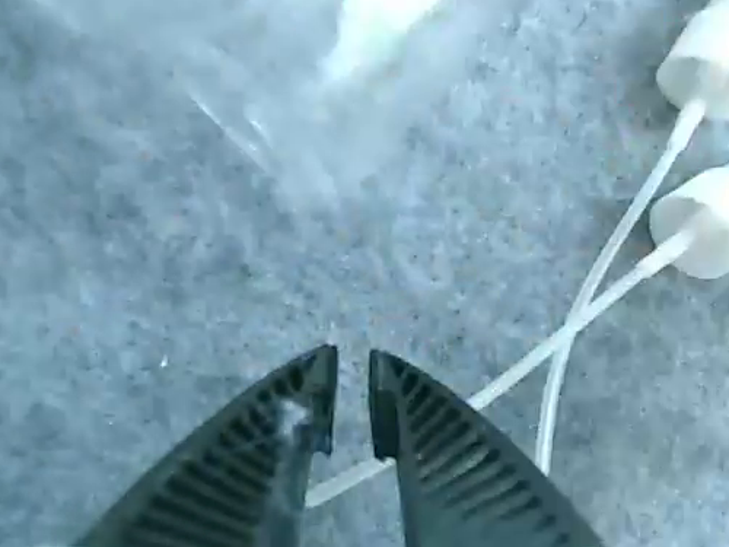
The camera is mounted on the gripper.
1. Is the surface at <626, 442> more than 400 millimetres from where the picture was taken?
no
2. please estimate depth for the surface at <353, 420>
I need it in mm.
140
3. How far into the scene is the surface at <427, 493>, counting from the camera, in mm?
89
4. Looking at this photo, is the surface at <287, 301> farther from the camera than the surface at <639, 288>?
no
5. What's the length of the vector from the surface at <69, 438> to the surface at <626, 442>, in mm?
125
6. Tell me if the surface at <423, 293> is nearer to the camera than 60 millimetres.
no
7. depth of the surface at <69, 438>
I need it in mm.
123
